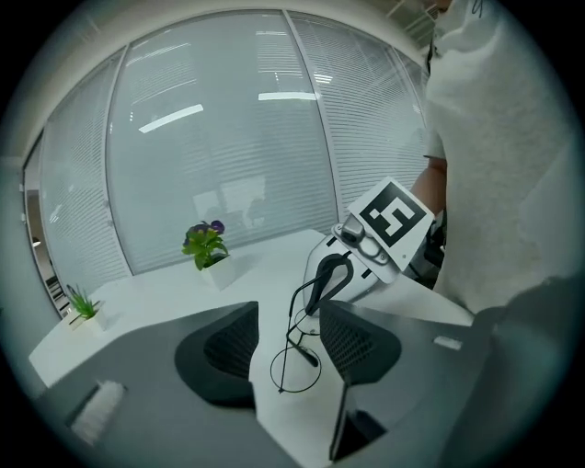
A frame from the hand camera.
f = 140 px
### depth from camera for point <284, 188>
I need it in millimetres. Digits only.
576

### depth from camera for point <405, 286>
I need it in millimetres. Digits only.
197

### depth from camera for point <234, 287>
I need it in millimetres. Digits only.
295

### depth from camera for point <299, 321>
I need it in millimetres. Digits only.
188

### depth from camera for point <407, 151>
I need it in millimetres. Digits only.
742

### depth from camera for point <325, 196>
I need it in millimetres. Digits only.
633

